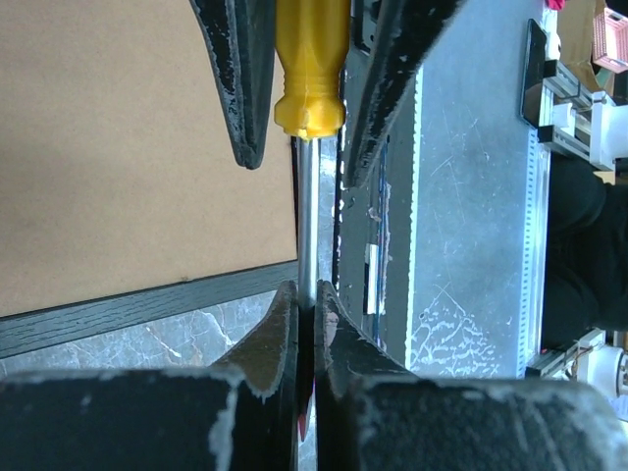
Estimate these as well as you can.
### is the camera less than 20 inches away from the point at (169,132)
Yes.

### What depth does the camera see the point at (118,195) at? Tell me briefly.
I'd say 9.1 inches.

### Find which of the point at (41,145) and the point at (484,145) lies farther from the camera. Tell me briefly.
The farther one is the point at (484,145).

